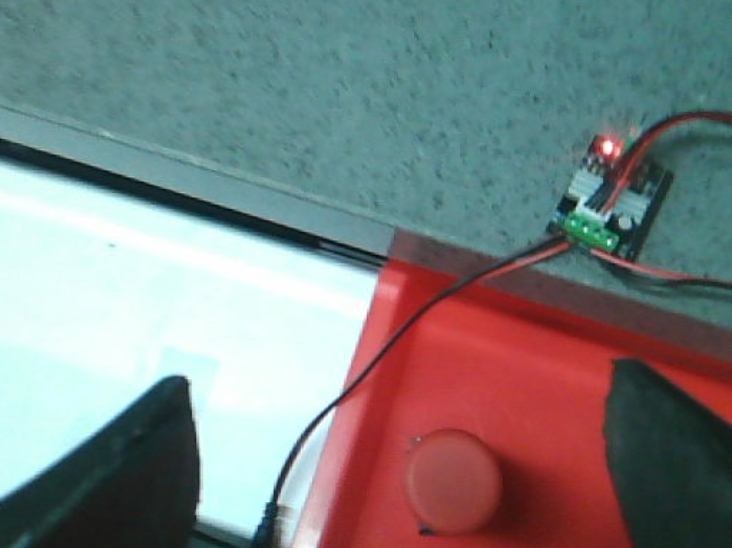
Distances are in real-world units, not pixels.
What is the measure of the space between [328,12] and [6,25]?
141 mm

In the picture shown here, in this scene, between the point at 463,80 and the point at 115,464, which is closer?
the point at 115,464

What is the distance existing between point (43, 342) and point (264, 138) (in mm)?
168

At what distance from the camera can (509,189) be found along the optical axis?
0.280 m

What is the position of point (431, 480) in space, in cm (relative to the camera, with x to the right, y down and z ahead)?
(2.4, 7.5, 26.4)

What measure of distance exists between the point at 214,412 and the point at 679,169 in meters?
0.240

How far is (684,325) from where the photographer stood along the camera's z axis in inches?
10.83

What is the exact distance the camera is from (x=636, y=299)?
0.266m

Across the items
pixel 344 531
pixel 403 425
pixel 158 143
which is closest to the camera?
pixel 158 143

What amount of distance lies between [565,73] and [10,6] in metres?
0.245

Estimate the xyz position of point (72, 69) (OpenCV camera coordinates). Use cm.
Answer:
(-12.6, -8.8, 30.4)

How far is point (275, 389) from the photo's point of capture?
35.5 centimetres

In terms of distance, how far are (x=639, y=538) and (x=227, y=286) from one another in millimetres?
292

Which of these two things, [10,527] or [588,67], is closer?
[10,527]

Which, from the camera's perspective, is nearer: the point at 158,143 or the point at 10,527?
the point at 10,527

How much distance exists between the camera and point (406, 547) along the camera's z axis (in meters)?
0.327

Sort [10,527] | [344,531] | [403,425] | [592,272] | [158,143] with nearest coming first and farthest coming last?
[10,527]
[592,272]
[158,143]
[344,531]
[403,425]

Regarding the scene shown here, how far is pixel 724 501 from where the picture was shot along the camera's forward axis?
0.259ft

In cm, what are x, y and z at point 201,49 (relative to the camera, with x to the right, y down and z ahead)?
(-7.1, -9.8, 30.5)

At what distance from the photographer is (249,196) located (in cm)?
30.2

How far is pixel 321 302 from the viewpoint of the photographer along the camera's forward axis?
0.367 m

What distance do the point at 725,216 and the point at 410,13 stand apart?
15.7cm

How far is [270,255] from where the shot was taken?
0.376m
